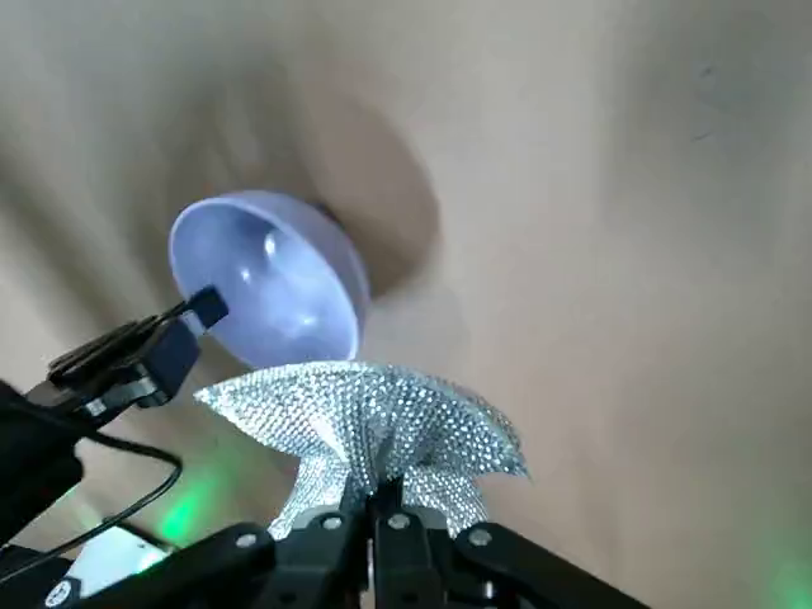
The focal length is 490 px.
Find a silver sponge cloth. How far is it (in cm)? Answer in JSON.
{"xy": [364, 425], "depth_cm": 13.3}
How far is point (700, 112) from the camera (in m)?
0.221
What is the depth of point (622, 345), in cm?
30.8
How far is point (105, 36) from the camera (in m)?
0.289
